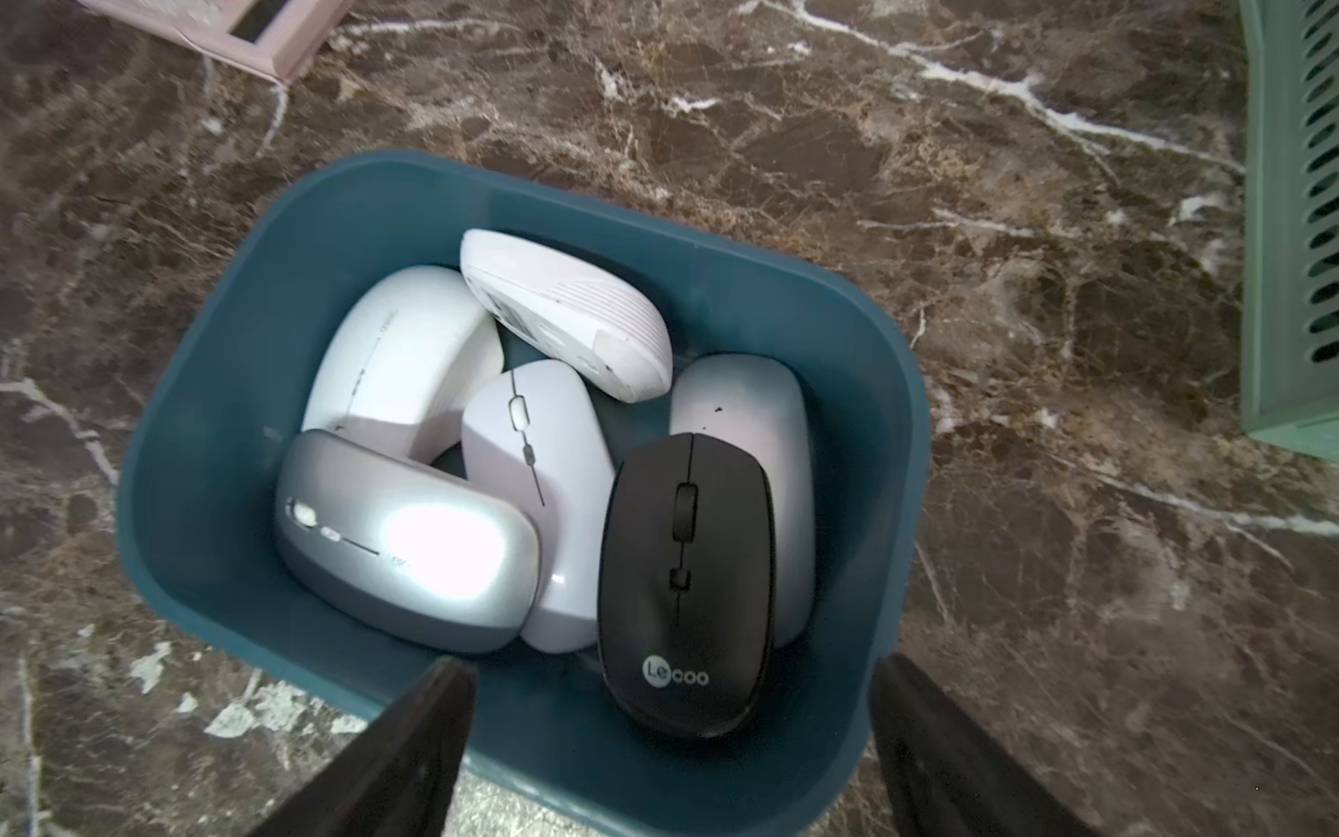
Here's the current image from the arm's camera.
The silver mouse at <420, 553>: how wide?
About 2.2 inches
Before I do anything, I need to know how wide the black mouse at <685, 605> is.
About 2.2 inches
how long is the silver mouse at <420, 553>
About 4.1 inches
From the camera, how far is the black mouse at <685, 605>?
About 5.7 inches
